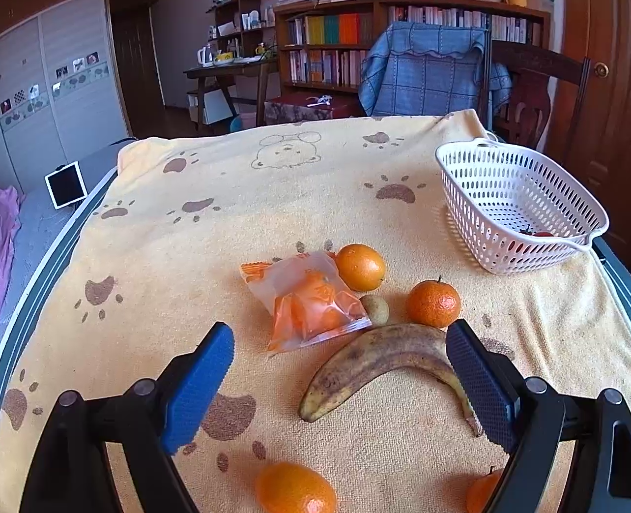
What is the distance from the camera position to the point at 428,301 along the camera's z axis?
0.641 feet

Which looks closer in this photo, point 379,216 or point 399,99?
point 379,216

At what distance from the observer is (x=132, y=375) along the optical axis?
0.199 meters

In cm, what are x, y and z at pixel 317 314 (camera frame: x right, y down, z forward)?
(0.1, 3.7, 19.2)

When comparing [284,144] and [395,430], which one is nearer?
[395,430]

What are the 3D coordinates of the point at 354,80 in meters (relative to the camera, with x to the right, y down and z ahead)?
(0.208, -1.000, 1.506)

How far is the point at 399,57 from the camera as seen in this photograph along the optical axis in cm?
102.3

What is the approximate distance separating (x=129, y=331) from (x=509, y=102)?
1.222 metres

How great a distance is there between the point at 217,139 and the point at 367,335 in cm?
44.0

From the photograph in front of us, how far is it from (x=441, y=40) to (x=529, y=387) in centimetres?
123.0

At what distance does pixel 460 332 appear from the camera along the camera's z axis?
0.099 metres

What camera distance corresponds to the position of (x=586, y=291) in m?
0.209

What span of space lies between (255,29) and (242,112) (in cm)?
95.1

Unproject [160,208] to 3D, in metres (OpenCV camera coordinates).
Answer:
(-0.206, -0.060, 0.359)

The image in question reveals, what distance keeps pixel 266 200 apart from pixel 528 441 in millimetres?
332

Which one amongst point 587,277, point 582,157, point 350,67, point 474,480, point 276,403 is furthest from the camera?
point 350,67

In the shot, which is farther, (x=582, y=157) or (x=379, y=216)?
(x=582, y=157)

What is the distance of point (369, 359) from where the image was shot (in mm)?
179

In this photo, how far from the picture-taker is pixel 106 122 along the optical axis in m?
2.555

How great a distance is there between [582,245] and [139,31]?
18.787 ft

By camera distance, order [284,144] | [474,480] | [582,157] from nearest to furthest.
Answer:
1. [474,480]
2. [284,144]
3. [582,157]

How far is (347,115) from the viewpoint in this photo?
4.469ft

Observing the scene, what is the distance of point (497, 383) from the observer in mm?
70
